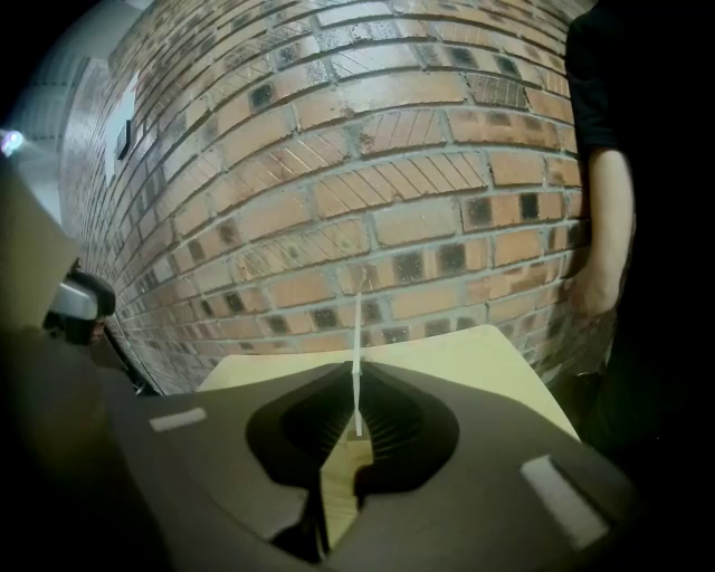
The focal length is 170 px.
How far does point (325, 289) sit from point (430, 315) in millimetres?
176

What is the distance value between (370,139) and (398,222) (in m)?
0.11

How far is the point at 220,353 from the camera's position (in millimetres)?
363

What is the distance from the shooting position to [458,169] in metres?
0.18

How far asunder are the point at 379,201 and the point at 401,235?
0.05m

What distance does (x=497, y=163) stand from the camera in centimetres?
16.5

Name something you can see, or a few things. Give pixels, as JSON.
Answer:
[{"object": "card", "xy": [355, 336]}]

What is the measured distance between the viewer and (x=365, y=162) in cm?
18.6

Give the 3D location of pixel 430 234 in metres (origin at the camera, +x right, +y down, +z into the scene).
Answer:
(0.099, -0.062, 0.214)

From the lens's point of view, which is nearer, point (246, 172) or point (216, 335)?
point (246, 172)

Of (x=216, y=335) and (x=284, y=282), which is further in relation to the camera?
(x=216, y=335)

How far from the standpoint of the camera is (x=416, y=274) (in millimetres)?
239

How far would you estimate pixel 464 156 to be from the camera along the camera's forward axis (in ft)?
0.56

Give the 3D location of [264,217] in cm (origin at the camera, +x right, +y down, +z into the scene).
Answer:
(-13.6, -9.1, 22.0)

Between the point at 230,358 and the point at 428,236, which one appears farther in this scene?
the point at 230,358

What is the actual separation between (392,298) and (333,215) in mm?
150

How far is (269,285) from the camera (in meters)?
0.27

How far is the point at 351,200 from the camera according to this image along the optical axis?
0.21 meters
